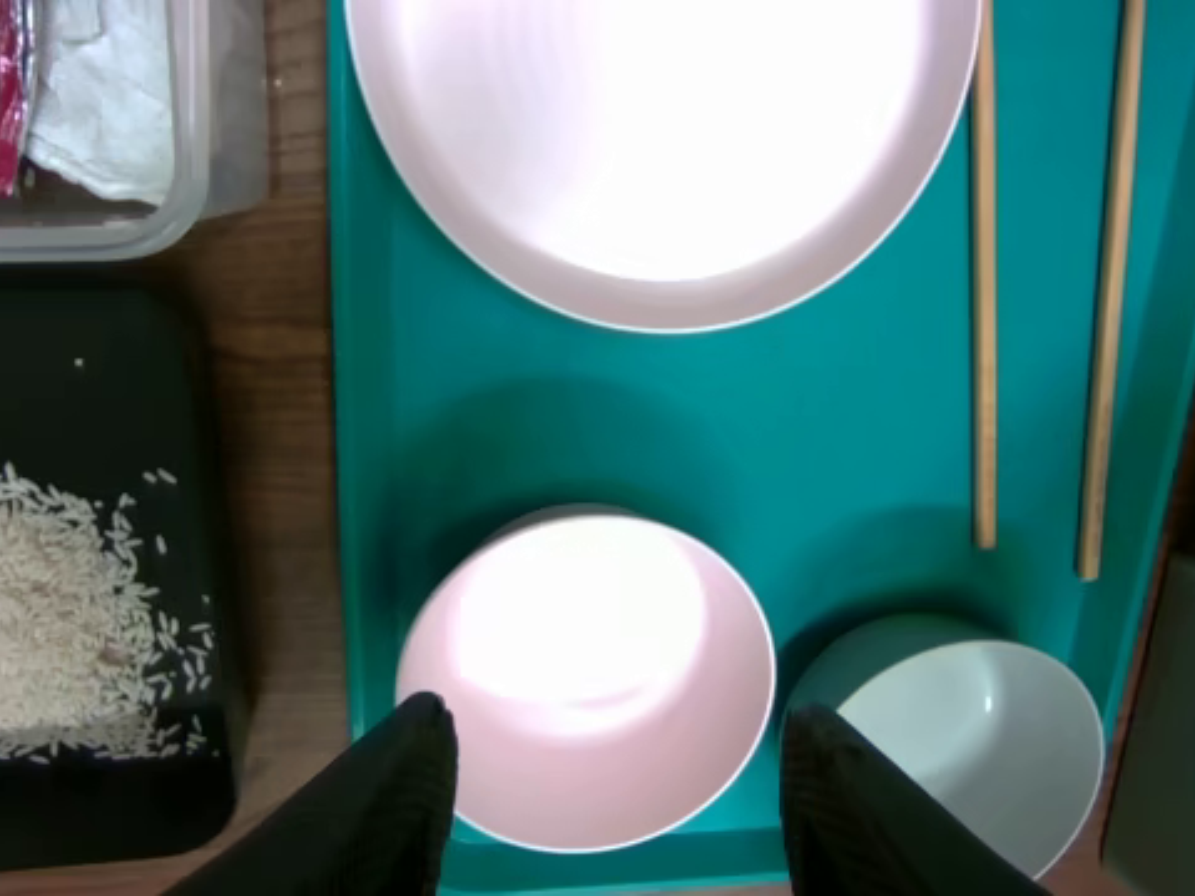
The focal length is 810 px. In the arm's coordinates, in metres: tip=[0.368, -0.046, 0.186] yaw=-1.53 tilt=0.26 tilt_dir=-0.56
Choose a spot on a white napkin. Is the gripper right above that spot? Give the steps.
White napkin: at (103, 95)
Where the gripper would land: (536, 418)
Error right in the picture ≈ -0.120 m
Error up in the picture ≈ 0.097 m
Picture right, in the arm's axes = (cos(yaw), sin(yaw)) = (cos(-1.53), sin(-1.53)) = (0.041, -0.999)
Picture up, in the arm's axes = (-sin(yaw), cos(yaw)) = (0.999, 0.041)
Move = error right · picture right + error up · picture up = -0.120 · (0.041, -0.999) + 0.097 · (0.999, 0.041) = (0.092, 0.124) m
Target = tip + move = (0.368, -0.046) + (0.092, 0.124) = (0.460, 0.078) m
Length of the move = √(0.092² + 0.124²) = 0.154 m
Lined up (within 0.02 m)? 0.154 ≥ 0.02, so no
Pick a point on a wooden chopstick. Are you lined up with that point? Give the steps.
Wooden chopstick: at (1126, 175)
Where the gripper would land: (536, 418)
Error right in the picture ≈ 0.206 m
Error up in the picture ≈ 0.085 m
Picture right, in the arm's axes = (cos(yaw), sin(yaw)) = (cos(-1.53), sin(-1.53)) = (0.041, -0.999)
Picture up, in the arm's axes = (-sin(yaw), cos(yaw)) = (0.999, 0.041)
Move = error right · picture right + error up · picture up = 0.206 · (0.041, -0.999) + 0.085 · (0.999, 0.041) = (0.093, -0.202) m
Target = tip + move = (0.368, -0.046) + (0.093, -0.202) = (0.461, -0.248) m
Length of the move = √(0.093² + (-0.202)²) = 0.222 m
Lined up (within 0.02 m)? 0.222 ≥ 0.02, so no
